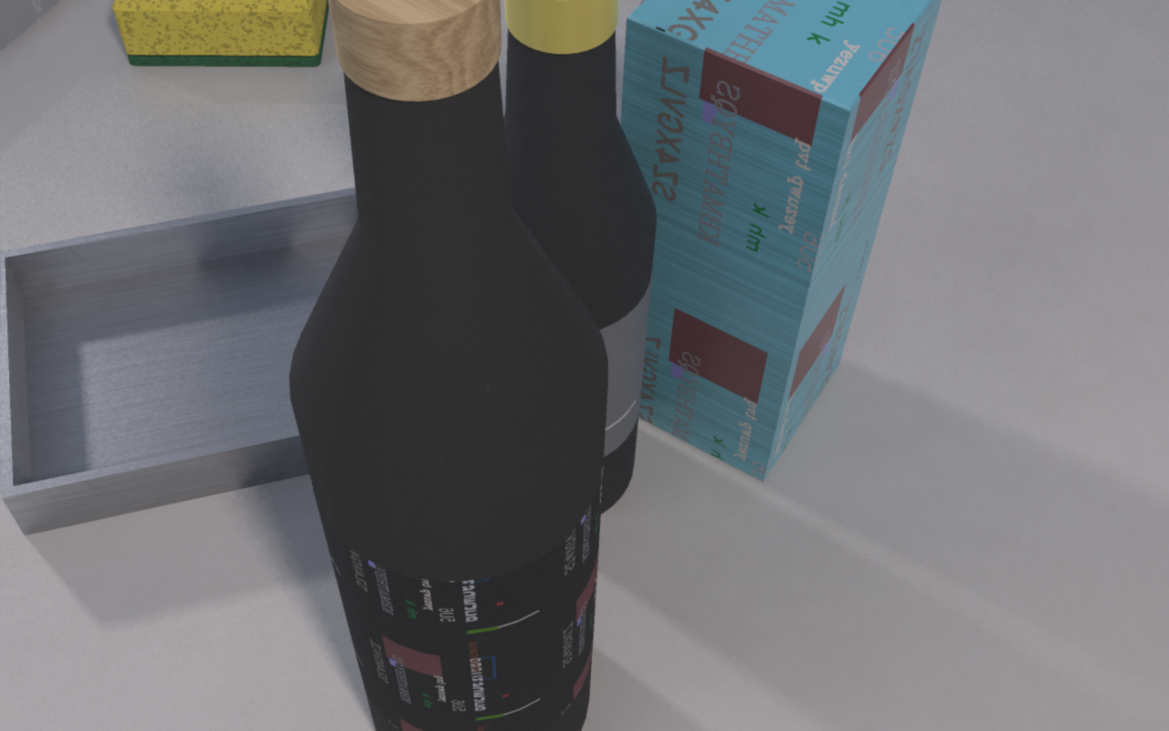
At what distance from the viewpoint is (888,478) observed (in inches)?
21.00

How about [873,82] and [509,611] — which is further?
[873,82]

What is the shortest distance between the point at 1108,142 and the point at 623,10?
0.802 feet

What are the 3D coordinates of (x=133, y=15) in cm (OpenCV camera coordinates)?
(-21.0, -16.3, 64.1)

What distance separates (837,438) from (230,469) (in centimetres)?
23.4

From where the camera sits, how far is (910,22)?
1.313 ft

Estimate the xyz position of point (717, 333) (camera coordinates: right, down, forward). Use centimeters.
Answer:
(4.6, -1.1, 48.0)

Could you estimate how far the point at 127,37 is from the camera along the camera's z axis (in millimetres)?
651

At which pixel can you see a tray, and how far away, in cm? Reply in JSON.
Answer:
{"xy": [158, 358], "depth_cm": 55.7}

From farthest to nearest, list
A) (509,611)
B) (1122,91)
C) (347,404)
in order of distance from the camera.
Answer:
1. (1122,91)
2. (509,611)
3. (347,404)

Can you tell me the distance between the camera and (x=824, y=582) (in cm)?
50.6

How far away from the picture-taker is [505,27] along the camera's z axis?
2.261ft

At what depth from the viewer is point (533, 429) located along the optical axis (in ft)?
0.999

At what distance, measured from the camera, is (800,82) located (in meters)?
0.383

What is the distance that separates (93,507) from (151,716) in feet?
0.277

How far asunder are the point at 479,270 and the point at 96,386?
0.319m

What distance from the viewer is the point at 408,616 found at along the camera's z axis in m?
0.353
